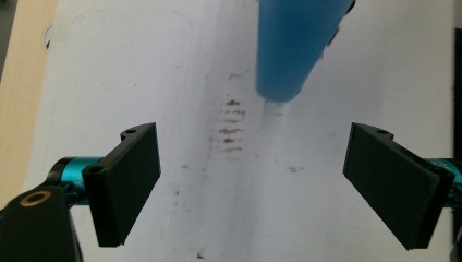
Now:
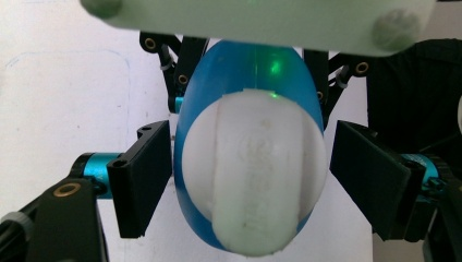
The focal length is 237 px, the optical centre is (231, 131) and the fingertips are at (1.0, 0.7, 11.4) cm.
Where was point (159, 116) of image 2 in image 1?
[218, 79]
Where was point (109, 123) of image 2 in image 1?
[166, 83]
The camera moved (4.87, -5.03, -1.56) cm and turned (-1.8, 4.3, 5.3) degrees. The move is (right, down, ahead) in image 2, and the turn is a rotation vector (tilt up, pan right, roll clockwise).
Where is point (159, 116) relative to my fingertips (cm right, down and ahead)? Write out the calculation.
In image 1: (218, 79)
Lens distortion: small
Corrected for the turn = (218, 79) rotated by (1.8, -4.3, -5.3) degrees = (195, 73)
Parallax in y = 73 − 116 = -43 px
Pixels from centre = 73 − 131 = -58 px
Depth = (focal length × move down − pixels from centre × move ahead) / parallax = (237 × (-5.03) − (-58) × (-1.56)) / (-43) = (-1192.11 − 90.48) / (-43) = -1282.59 / (-43) = 29.8 cm
Right of the camera = (x − centre x) × depth / focal length = (159 − 231) × 29.8 / 237 = -9.1 cm
Down from the camera = (y − centre y) × depth / focal length = (116 − 131) × 29.8 / 237 = -1.9 cm
From the fingertips = (right, down, depth) − fingertips = (-9.1, -1.9, 29.8) − (1.0, 0.7, 11.4) = (-10.1, -2.6, 18.4) cm
Would closing now pinch that exact spot? no
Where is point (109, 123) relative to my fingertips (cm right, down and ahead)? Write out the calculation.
In image 1: (166, 83)
Lens distortion: small
Corrected for the turn = (166, 83) rotated by (1.8, -4.3, -5.3) degrees = (141, 81)
Parallax in y = 81 − 123 = -42 px
Pixels from centre = 81 − 131 = -50 px
Depth = (focal length × move down − pixels from centre × move ahead) / parallax = (237 × (-5.03) − (-50) × (-1.56)) / (-42) = (-1192.11 − 78) / (-42) = -1270.11 / (-42) = 30.2 cm
Right of the camera = (x − centre x) × depth / focal length = (109 − 231) × 30.2 / 237 = -15.5 cm
Down from the camera = (y − centre y) × depth / focal length = (123 − 131) × 30.2 / 237 = -1.0 cm
From the fingertips = (right, down, depth) − fingertips = (-15.5, -1.0, 30.2) − (1.0, 0.7, 11.4) = (-16.5, -1.7, 18.8) cm
Would closing now pinch that exact spot? no
